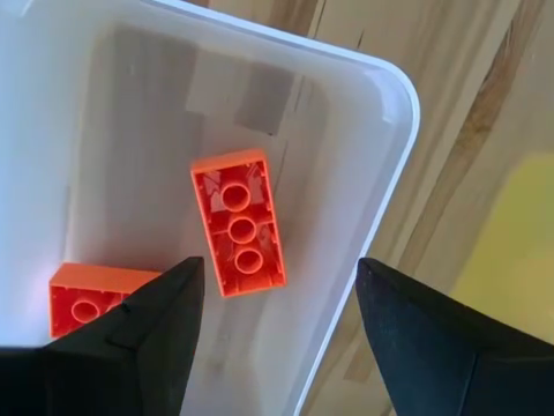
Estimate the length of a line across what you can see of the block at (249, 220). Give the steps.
Physical span ≈ 3.1 cm
Edges: (205, 230), (274, 216)
Apparent span = √((274 - 205)² + (230 - 216)²) = 70 px
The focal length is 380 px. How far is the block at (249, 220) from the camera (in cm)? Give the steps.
Depth = focal length × physical span / apparent span = 380 × 3.1 / 70 = 16.8 cm
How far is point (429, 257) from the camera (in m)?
0.215
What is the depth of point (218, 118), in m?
0.175
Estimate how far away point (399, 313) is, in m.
0.082
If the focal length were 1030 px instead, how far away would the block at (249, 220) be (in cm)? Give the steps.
Depth = focal length × physical span / apparent span = 1030 × 3.1 / 70 = 45.6 cm
